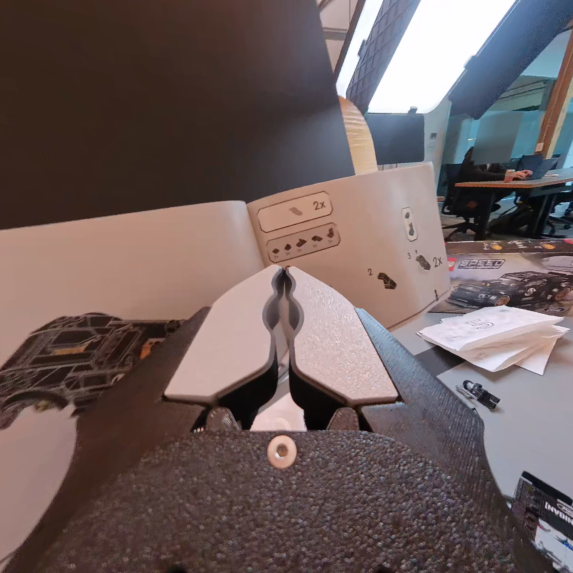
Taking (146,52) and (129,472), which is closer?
(129,472)

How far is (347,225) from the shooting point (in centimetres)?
17.8

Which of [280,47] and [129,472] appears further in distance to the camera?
[280,47]

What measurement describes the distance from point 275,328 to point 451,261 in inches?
17.39

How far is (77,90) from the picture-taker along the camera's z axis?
122mm

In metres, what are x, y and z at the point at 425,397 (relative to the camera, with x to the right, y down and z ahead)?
(0.037, 0.029, 0.064)

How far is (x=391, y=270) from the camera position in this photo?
19.7 centimetres

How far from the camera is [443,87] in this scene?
0.378 m

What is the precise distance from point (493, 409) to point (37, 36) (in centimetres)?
52.0

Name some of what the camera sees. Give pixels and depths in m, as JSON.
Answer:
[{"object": "open instruction booklet", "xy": [340, 247], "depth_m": 0.178}, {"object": "lego box", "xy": [511, 279], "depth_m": 0.456}]

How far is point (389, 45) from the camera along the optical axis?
0.772 feet

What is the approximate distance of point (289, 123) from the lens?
20.0 cm

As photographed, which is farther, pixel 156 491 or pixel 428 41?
pixel 428 41

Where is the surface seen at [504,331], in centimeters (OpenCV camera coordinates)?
(33.2, 6.8, 36.6)

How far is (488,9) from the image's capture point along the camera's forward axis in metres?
0.297

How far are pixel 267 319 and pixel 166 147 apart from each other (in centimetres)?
12.6

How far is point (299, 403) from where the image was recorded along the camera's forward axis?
0.248 ft

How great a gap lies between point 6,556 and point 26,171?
15.9 cm
